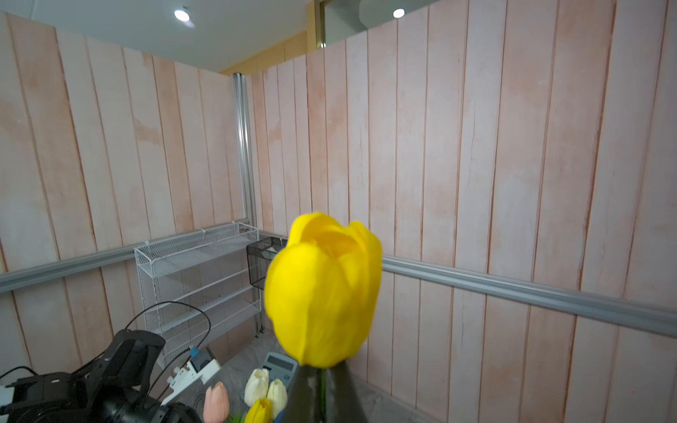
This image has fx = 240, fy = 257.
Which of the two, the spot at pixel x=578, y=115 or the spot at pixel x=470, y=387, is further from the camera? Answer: the spot at pixel x=470, y=387
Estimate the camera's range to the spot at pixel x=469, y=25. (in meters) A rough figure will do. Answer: approx. 0.47 m
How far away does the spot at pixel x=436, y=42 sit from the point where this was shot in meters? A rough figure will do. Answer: approx. 0.50 m
